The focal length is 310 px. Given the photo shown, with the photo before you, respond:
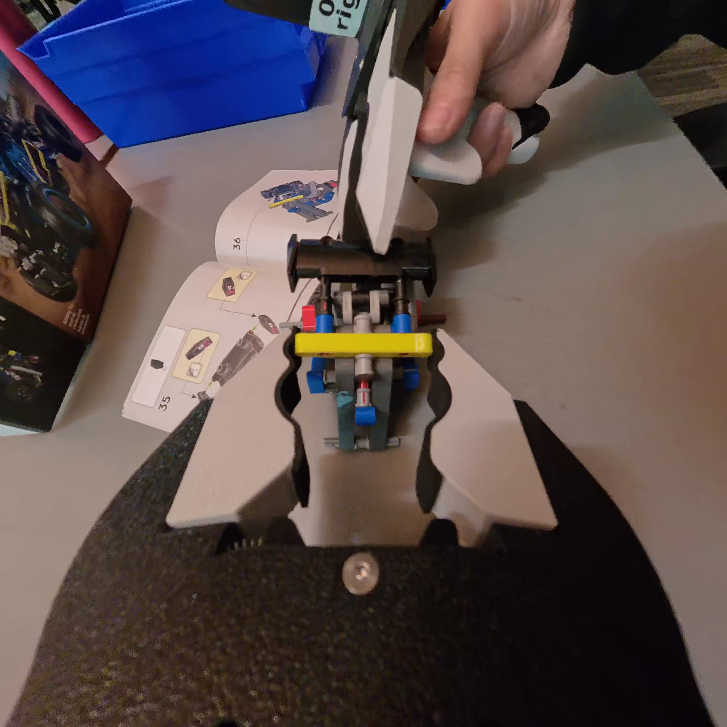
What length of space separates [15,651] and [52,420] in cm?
12.3

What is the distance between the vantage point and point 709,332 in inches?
6.19

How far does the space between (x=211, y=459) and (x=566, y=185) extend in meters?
0.284

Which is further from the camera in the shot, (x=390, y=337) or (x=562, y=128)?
(x=562, y=128)

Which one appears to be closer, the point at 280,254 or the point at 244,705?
the point at 244,705

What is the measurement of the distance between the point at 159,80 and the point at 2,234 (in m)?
0.263

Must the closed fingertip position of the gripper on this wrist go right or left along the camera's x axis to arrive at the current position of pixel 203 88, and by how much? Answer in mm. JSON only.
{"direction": "left", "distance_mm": 176}

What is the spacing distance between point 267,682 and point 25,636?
0.211 metres

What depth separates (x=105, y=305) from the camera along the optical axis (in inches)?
10.15

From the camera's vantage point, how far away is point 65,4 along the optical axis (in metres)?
2.052

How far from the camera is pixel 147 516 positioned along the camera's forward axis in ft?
0.202

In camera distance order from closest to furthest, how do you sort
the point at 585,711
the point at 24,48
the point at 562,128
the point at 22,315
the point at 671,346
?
the point at 585,711, the point at 671,346, the point at 22,315, the point at 562,128, the point at 24,48

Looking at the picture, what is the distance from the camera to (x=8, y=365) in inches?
7.28

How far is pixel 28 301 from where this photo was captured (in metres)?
0.201

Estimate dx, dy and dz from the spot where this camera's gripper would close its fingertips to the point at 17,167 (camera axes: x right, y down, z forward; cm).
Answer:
(-24.1, -12.2, 6.0)

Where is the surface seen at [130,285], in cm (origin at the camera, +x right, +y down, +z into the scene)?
(-20.2, -6.8, 26.5)

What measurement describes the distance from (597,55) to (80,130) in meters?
0.598

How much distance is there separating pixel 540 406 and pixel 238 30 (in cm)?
42.0

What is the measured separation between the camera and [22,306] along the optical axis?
0.197 m

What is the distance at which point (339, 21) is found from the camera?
0.177 m

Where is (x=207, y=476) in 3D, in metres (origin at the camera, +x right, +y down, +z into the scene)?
(-0.036, 0.026, 0.070)

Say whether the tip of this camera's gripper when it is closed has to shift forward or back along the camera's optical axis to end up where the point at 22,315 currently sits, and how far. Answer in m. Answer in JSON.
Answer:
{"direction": "forward", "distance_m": 0.043}

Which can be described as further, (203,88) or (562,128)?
(203,88)

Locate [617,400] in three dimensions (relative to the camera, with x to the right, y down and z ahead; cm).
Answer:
(12.5, 1.8, 15.0)

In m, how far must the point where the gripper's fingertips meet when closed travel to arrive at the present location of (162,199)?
0.316

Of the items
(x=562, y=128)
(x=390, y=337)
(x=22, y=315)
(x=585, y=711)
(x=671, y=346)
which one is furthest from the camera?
(x=562, y=128)

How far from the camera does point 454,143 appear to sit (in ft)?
0.477
